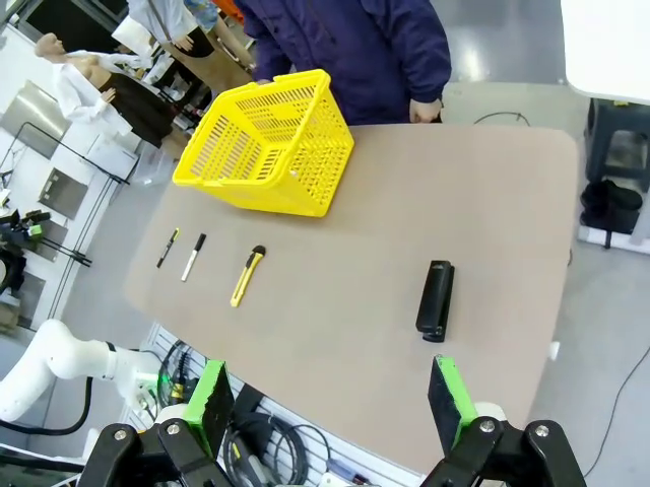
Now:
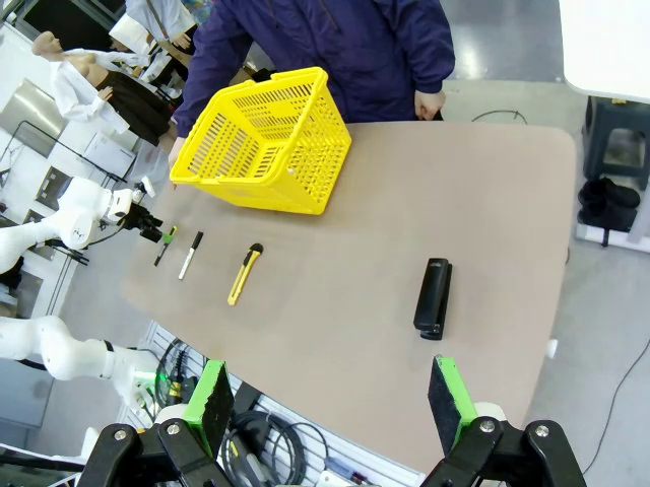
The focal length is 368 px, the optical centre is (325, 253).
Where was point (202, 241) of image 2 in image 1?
[205, 243]
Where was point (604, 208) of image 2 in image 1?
[607, 210]
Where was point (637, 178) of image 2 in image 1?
[639, 180]
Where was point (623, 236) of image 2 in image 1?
[625, 238]
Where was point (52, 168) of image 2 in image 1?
[55, 170]
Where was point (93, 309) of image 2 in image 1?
[96, 311]
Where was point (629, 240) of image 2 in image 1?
[631, 242]
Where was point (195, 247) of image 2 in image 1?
[198, 249]
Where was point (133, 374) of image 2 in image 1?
[135, 376]
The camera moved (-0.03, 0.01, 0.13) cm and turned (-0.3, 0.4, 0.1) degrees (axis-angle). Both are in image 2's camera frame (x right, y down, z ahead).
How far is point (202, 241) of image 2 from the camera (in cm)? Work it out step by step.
In image 1: (205, 243)
Lens distortion: small
With the camera's turn undone = (205, 243) rotated by (0.3, -0.4, -0.1) degrees = (202, 241)
Parallax in x = 202 − 202 = 0 px, too small to triangulate
Depth by eye ≈ 92.1 cm
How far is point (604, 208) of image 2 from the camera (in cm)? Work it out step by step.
In image 1: (607, 210)
Lens distortion: too large to triangulate
Depth by eye ≈ 111.5 cm
